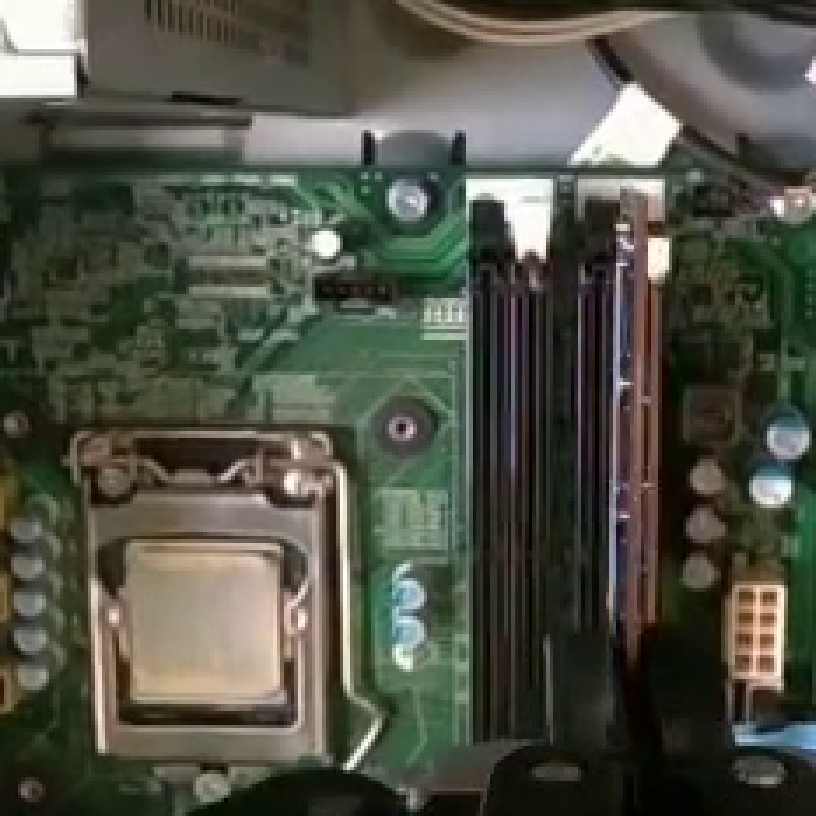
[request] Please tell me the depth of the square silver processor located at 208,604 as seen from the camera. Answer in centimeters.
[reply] 26.6 cm
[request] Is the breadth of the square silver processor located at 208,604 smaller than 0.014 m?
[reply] No
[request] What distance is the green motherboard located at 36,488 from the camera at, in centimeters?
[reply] 26.8 cm
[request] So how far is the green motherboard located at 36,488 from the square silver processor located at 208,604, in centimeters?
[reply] 4.0 cm
